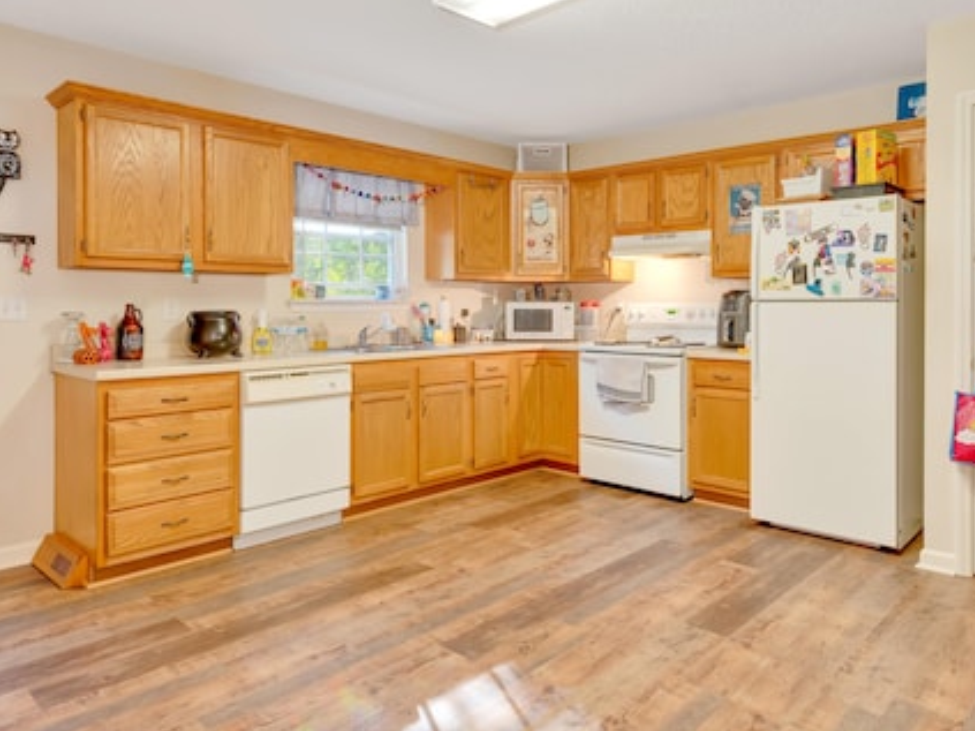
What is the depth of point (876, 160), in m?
3.639
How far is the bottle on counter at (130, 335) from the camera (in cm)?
358.4
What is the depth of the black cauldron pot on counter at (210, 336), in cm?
380.5
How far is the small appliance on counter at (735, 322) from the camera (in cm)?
447.3
